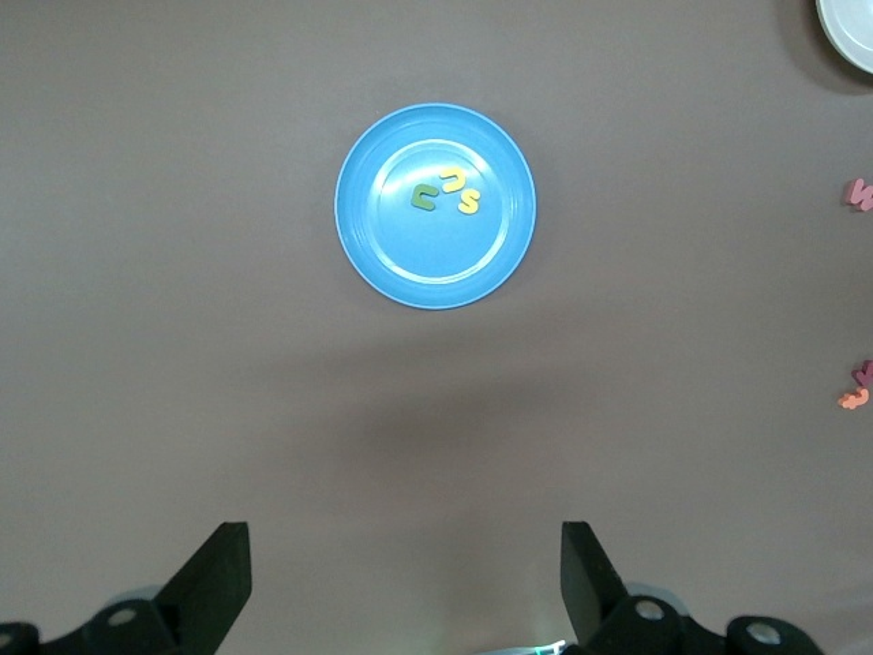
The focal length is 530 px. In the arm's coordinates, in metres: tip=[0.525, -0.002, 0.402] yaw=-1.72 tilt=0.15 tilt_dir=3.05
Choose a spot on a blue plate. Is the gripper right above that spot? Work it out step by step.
Blue plate: at (434, 205)
Spot straight below the gripper: (426, 303)
Gap right in the picture ≈ 0.011 m
Gap up in the picture ≈ 0.097 m
Picture right, in the arm's axes = (cos(yaw), sin(yaw)) = (cos(-1.72), sin(-1.72)) = (-0.149, -0.989)
Picture up, in the arm's axes = (-sin(yaw), cos(yaw)) = (0.989, -0.149)
Move = gap right × picture right + gap up × picture up = 0.011 × (-0.149, -0.989) + 0.097 × (0.989, -0.149) = (0.094, -0.025) m
Goal = tip + move = (0.525, -0.002) + (0.094, -0.025) = (0.619, -0.027) m
Distance to move = √(0.094² + (-0.025)²) = 0.097 m
Lined up (within 0.02 m)? 0.097 ≥ 0.02, so no
